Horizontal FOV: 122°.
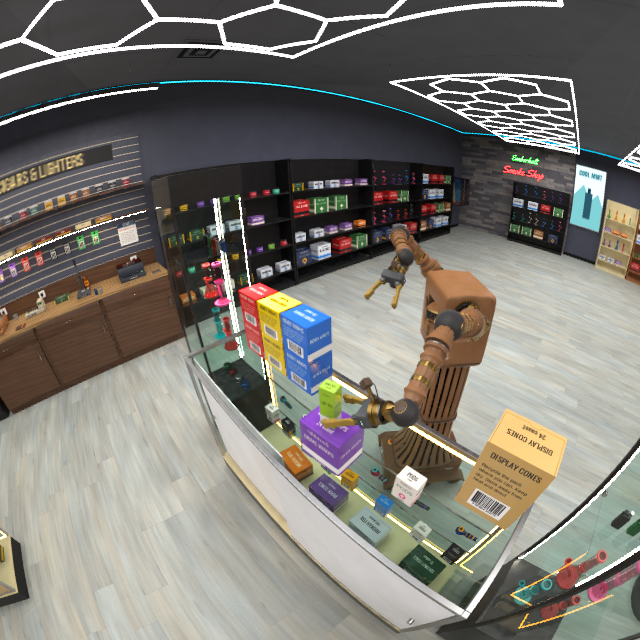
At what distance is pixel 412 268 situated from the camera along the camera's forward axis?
17.711ft

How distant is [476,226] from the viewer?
873.7 cm

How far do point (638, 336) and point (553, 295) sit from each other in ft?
6.020

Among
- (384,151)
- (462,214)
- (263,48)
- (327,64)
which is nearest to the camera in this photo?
(263,48)

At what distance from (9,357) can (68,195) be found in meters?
1.911

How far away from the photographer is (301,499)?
34.32 inches

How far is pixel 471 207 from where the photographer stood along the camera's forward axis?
8.591 metres

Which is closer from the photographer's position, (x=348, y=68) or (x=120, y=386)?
(x=120, y=386)

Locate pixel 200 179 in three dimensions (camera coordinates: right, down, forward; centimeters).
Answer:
(-55.7, -65.5, 121.7)

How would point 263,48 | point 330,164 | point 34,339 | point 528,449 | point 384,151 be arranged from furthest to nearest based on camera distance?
point 384,151
point 330,164
point 34,339
point 263,48
point 528,449

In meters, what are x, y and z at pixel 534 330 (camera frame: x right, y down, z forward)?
(2.888, 0.141, 3.325)

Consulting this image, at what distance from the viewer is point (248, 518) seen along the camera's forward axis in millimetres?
1576

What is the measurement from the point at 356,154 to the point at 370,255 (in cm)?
204.7

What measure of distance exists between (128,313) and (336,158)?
166.26 inches

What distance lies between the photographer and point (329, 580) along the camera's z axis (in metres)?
1.216

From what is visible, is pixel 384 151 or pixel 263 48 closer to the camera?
pixel 263 48

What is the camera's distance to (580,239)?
6.190m

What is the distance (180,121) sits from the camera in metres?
2.939

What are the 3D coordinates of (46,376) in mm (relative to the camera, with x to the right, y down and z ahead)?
(-3039, 628, 2311)

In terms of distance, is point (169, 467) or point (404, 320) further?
point (404, 320)

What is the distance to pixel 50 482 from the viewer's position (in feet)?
4.984

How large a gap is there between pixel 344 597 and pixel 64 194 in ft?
14.345

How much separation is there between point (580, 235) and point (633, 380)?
20.711 ft
